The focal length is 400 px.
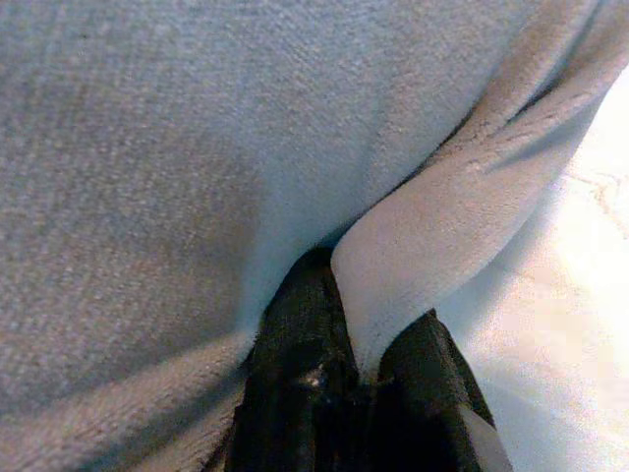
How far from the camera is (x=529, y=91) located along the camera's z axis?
0.072 meters

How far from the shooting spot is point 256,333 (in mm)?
72

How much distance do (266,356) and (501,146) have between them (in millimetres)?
54

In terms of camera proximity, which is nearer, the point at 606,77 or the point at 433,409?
the point at 433,409

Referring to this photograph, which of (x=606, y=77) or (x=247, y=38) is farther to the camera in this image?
(x=606, y=77)

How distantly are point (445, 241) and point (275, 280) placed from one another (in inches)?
1.20

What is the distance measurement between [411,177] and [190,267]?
0.042 meters

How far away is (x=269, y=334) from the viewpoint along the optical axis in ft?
0.205

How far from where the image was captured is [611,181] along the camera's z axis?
0.399ft

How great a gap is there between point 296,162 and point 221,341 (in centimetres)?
3.3

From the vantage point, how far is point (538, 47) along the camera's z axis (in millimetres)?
71

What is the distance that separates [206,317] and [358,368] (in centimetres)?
2.6

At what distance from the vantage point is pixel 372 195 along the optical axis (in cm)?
7.5

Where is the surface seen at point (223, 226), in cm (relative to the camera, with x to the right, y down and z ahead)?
(-1.4, -0.1, 6.1)

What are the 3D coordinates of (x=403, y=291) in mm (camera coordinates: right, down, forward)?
(14, 9, 64)

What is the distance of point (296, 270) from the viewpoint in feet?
0.237

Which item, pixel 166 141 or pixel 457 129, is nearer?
pixel 166 141

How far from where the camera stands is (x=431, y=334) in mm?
62

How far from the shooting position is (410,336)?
6.3cm

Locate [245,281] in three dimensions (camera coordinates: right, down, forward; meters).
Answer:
(-0.012, 0.008, 0.069)
